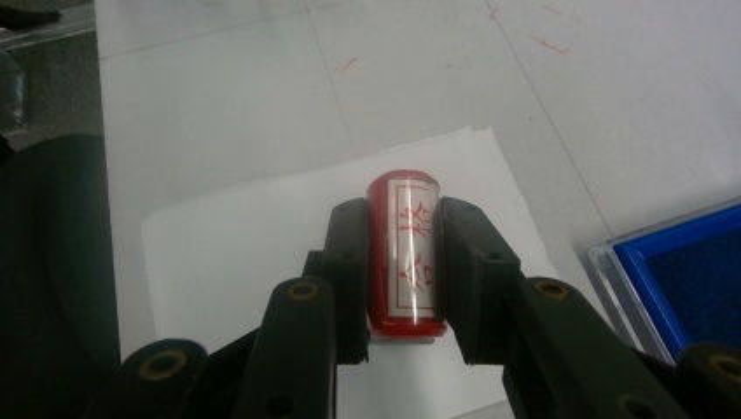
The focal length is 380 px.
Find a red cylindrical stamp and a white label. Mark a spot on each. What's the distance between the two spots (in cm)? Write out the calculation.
Red cylindrical stamp: at (404, 311), depth ≈ 8.8 cm
White label: at (413, 194), depth ≈ 9.8 cm
Difference in the image plane ≈ 2.8 cm
Depth difference = 9.8 − 8.8 = 1.0 cm
Straight-line distance = √(difference in the image plane² + depth difference²) = √(2.8² + 1.0²) = 3.0 cm
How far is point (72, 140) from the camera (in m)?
0.263
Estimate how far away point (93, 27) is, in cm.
94.0
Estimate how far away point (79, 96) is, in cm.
89.4
